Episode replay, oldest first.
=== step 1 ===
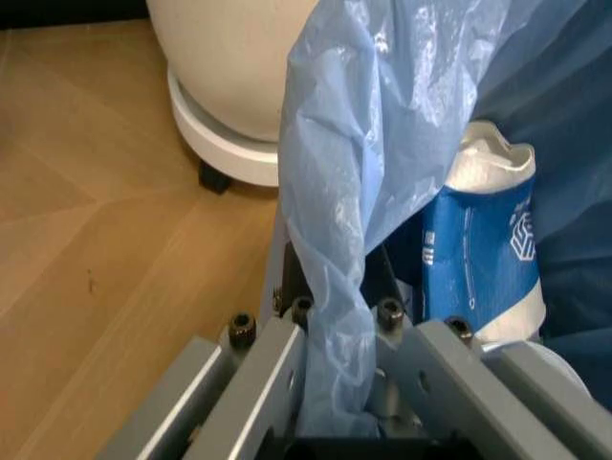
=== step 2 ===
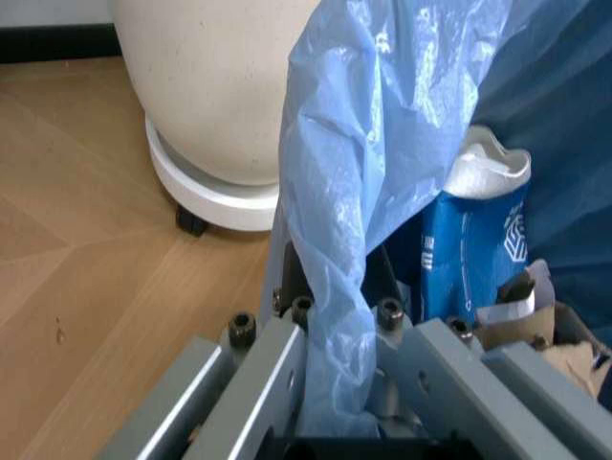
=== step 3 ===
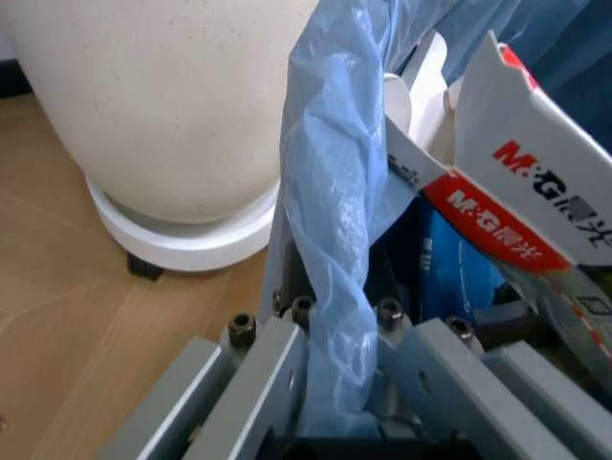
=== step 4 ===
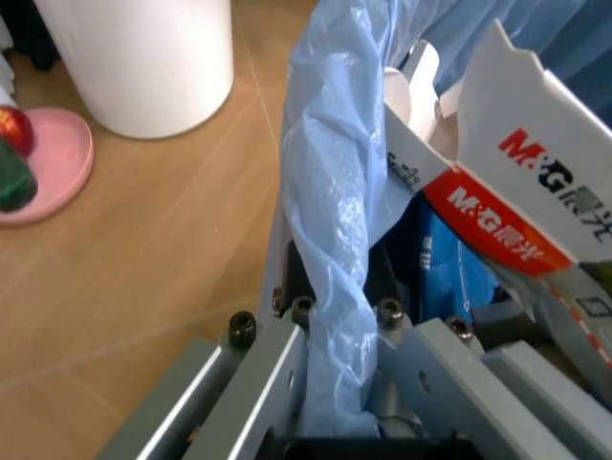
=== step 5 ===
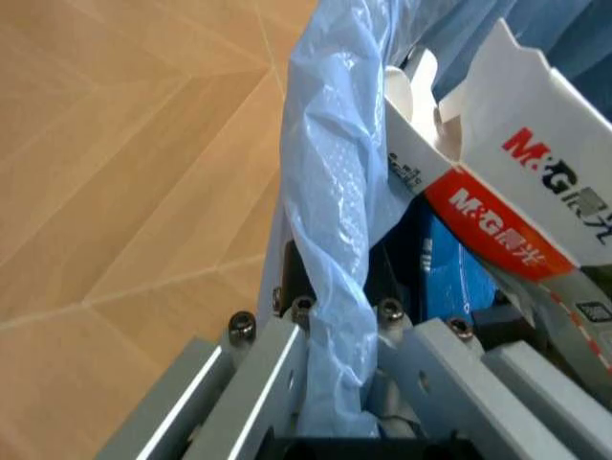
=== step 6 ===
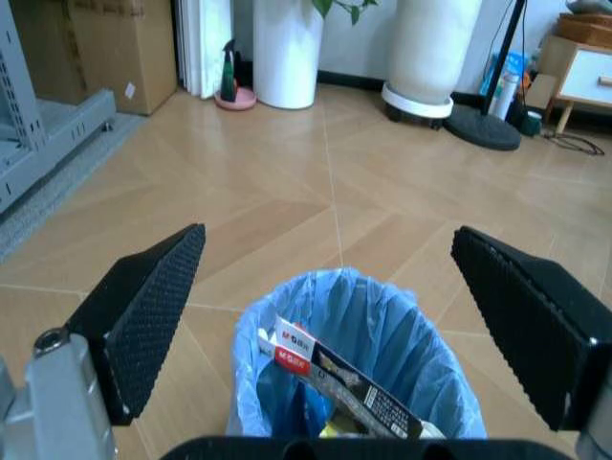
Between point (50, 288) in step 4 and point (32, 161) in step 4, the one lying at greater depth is point (32, 161) in step 4.
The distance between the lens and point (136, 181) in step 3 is 14.8 inches.
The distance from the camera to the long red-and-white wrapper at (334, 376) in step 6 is 13.1 inches.
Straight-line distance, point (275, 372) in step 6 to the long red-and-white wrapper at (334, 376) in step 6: 3.3 inches.
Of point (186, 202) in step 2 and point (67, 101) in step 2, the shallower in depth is point (186, 202) in step 2.
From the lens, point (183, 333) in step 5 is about 19.0 inches away.
